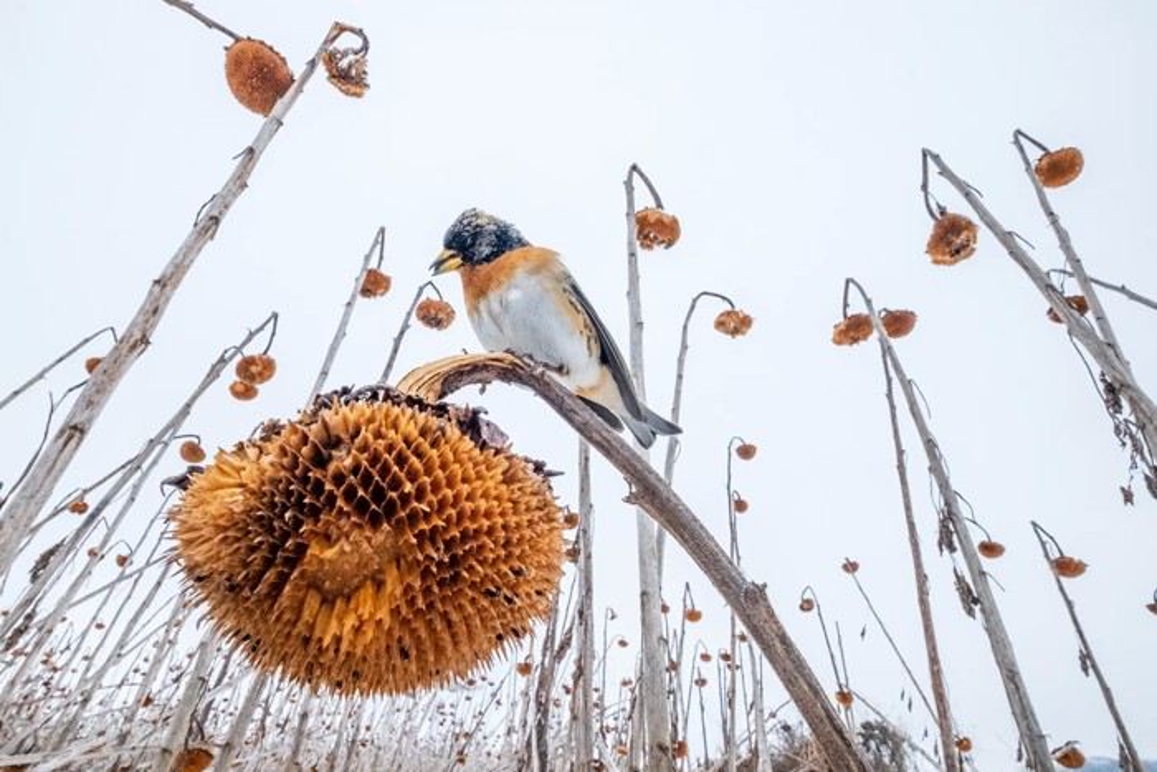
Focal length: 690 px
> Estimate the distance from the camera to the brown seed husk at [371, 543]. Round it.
Around 26 centimetres.
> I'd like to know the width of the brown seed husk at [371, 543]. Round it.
Around 15 centimetres.
